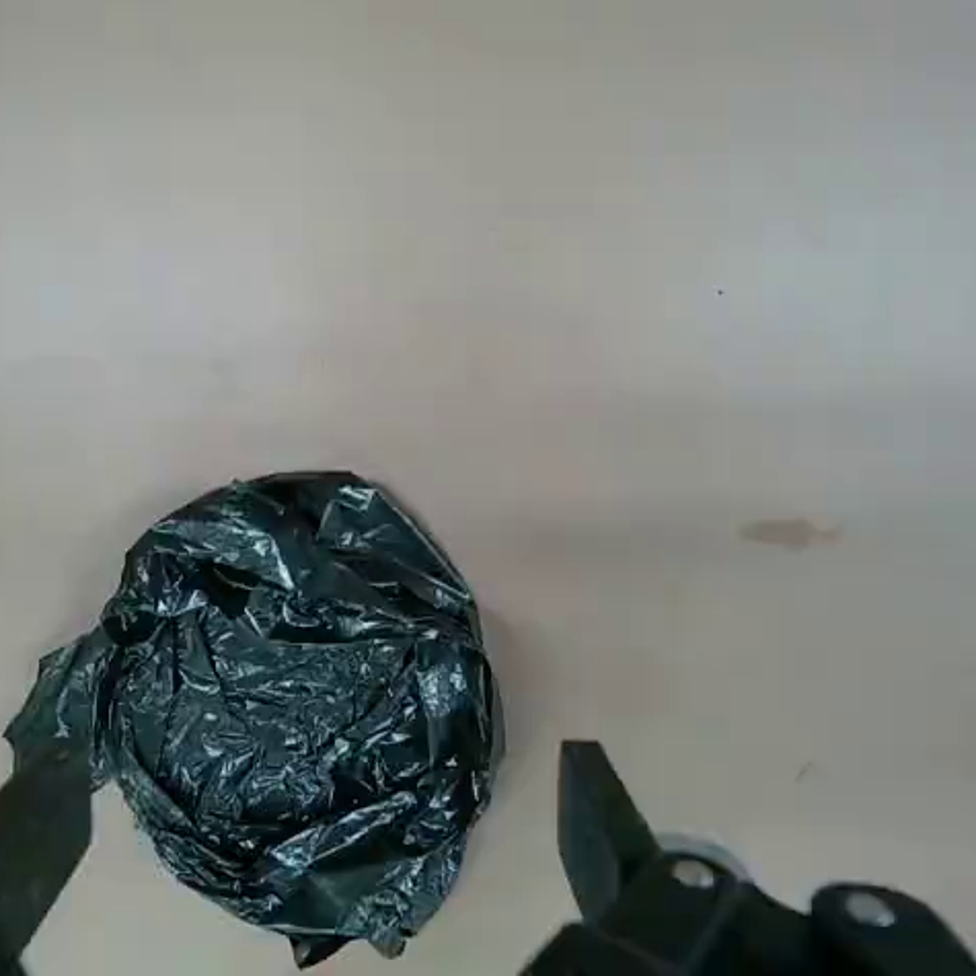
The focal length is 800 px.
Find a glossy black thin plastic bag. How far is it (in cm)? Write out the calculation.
Pixel: (278, 687)
Opposite edges: (123, 568), (472, 825)
Apparent size = √((472 − 123)² + (825 − 568)²) = 433 px
True size ≈ 32.9 cm
Distance from the camera = focal length × true size / apparent size = 800 × 32.9 / 433 = 60.8 cm
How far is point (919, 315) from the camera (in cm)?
58.3
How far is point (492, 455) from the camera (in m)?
0.61
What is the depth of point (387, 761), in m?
0.65
